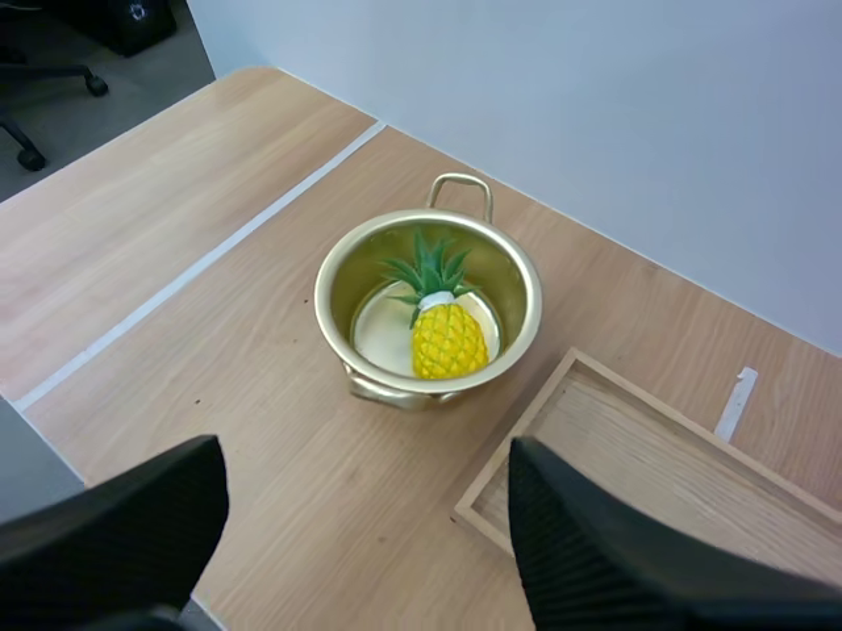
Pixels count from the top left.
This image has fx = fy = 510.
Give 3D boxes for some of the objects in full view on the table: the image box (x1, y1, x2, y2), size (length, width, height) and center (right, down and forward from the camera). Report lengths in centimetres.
1. gold metal pot: [314, 174, 542, 410]; [16.4, 16.1, 7.9]; [0.5, -0.2, 39.8] cm

